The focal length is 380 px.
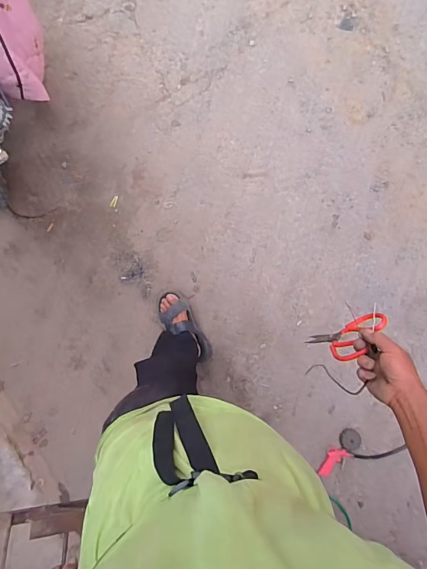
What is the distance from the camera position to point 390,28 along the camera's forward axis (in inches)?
61.44

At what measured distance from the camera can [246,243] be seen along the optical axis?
4.871 ft

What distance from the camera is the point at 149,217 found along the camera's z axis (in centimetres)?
147.8

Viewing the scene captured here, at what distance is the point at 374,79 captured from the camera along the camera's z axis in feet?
5.030

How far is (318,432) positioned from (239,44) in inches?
61.34

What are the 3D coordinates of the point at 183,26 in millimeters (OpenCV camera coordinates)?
(-119, -1040, 1550)

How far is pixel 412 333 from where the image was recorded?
1488 millimetres

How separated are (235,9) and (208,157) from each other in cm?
64.4

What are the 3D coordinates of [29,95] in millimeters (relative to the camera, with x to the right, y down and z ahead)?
(-646, -664, 1352)

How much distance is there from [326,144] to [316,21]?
51.0cm

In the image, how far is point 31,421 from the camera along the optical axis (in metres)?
1.430

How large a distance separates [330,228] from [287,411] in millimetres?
716

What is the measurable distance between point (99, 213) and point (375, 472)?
56.83 inches

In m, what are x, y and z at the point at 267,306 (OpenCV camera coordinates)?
(0.207, 0.086, 1.474)

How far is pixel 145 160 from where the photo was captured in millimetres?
1486

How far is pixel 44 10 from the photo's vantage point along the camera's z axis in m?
1.527

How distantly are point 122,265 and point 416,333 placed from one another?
1158 mm

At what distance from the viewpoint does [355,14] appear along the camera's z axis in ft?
5.113
